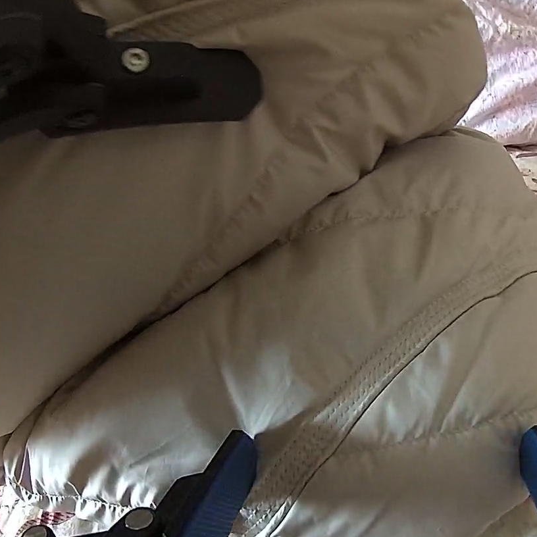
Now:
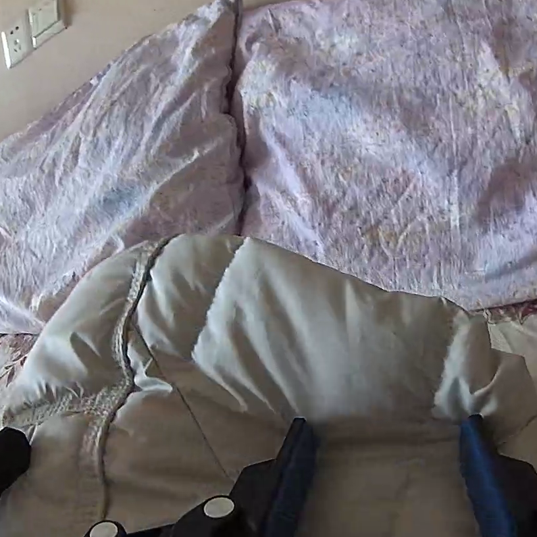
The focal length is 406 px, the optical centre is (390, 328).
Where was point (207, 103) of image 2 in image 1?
hidden
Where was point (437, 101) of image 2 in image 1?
hidden
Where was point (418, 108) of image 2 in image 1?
hidden
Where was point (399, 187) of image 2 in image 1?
hidden
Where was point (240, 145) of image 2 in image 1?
hidden
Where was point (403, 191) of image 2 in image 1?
hidden
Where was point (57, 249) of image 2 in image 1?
hidden
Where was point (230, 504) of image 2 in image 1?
on the gripper
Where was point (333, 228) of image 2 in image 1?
hidden
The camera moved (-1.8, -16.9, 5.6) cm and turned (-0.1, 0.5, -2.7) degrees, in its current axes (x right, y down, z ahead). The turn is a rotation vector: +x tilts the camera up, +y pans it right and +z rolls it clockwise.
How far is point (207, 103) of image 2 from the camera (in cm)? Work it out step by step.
In image 1: hidden, so can't triangulate
Depth ≈ 33.9 cm
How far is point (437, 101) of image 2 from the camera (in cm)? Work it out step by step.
In image 1: hidden, so can't triangulate
Depth ≈ 31.5 cm
